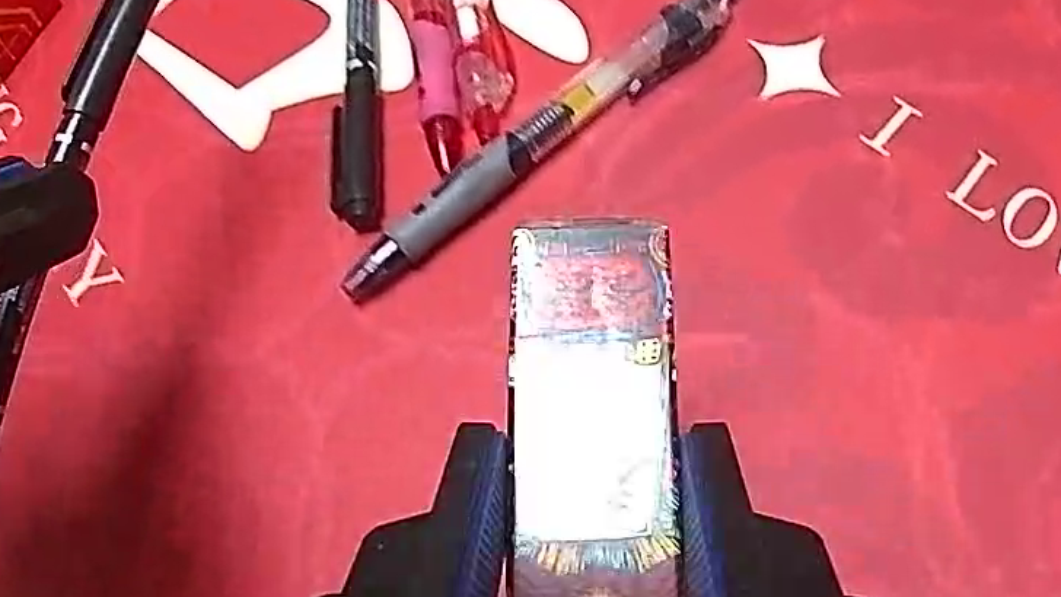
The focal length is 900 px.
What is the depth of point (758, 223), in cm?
21.4
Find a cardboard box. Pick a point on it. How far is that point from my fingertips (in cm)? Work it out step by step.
Where the fingertips would meet: at (601, 466), depth ≈ 12.9 cm
Cardboard box: at (596, 488), depth ≈ 11.4 cm
Ahead = object depth - fingertip depth = 11.4 - 12.9 = -1.5 cm
Right of the fingertips ≈ -0.1 cm
Down from the fingertips ≈ -0.1 cm
Total distance = √(ahead² + right² + down²) = √((-1.5)² + (-0.1)² + (-0.1)²) = 1.5 cm
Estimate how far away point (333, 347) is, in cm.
20.8
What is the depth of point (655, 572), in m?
0.11
